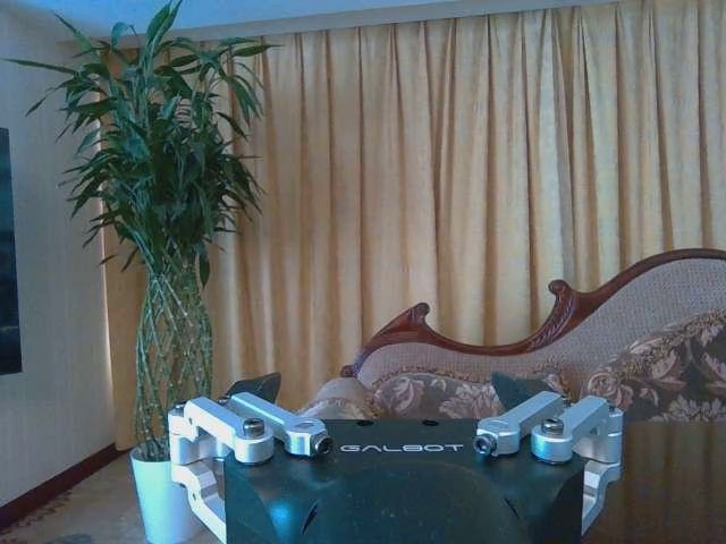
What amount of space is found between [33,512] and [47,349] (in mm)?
740

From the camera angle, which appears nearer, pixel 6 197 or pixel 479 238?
pixel 6 197

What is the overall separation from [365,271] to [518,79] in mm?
1283

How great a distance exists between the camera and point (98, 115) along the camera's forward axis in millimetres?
1802

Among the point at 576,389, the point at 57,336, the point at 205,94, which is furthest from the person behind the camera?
the point at 57,336

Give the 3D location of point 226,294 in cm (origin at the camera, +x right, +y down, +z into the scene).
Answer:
(-77.2, 8.9, 248.9)

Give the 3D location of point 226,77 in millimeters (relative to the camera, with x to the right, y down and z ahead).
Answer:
(-625, -906, 2005)

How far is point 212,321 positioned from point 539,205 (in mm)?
1870

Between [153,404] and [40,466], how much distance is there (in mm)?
890

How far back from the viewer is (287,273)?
247.4 cm

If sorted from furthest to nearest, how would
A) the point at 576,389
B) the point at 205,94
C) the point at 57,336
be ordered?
the point at 57,336 > the point at 205,94 > the point at 576,389

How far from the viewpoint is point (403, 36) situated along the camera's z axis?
2.382 metres

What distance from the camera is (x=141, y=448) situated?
5.804 feet

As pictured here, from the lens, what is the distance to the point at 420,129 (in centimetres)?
237.0

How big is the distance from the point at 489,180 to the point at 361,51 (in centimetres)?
98.6

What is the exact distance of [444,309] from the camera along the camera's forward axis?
2.398 m

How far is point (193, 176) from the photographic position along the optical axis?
176.2 cm

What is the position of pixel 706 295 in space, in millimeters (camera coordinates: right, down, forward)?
(1289, 65, 1674)

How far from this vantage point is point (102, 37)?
227.5cm

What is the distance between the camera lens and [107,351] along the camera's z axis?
2584 mm

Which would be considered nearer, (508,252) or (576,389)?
(576,389)

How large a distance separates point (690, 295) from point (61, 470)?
117.05 inches

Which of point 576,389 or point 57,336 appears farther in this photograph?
point 57,336
